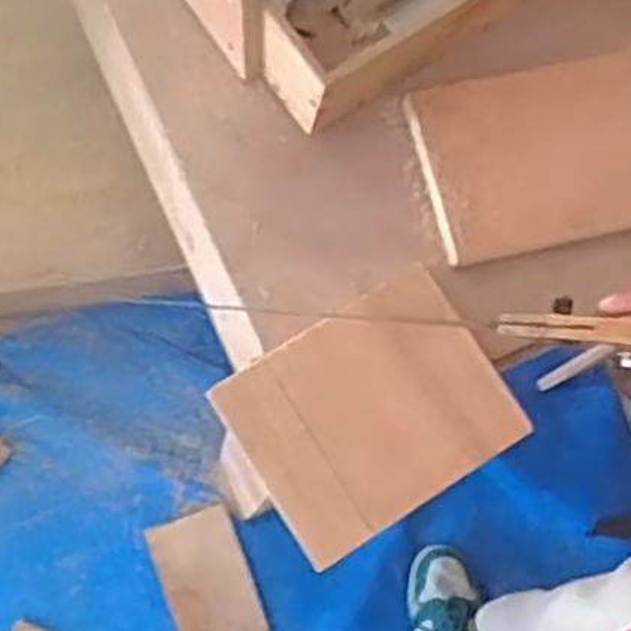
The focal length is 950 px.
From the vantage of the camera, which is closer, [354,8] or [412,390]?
[412,390]

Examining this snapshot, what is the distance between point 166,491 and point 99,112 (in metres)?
0.58

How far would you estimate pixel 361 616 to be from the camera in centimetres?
140.9

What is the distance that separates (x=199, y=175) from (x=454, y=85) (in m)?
0.24

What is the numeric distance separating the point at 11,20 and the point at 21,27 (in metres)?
0.02

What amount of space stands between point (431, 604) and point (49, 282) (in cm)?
72.7

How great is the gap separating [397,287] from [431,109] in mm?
174

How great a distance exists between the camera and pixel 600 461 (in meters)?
1.54

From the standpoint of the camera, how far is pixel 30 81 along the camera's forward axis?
1.38 metres

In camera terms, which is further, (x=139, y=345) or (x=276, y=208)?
(x=139, y=345)

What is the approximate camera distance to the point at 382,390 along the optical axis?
783 mm

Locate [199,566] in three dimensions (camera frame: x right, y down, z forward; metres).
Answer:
(-0.175, 0.375, 1.405)

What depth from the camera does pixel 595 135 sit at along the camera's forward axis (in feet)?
2.88

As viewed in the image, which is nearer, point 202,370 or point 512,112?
point 512,112

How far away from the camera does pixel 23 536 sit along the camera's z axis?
1.40 meters

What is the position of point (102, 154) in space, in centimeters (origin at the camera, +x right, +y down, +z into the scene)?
(-31.1, -23.4, 137.0)

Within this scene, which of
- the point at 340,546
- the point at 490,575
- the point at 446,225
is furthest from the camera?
the point at 490,575

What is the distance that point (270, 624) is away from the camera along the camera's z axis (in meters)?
1.40

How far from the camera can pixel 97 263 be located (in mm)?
1345

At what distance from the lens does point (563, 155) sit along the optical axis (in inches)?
34.01

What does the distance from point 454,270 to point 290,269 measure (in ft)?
0.47

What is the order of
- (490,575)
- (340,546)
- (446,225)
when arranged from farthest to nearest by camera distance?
1. (490,575)
2. (446,225)
3. (340,546)

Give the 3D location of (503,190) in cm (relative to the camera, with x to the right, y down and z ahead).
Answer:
(16.4, -10.9, 84.1)
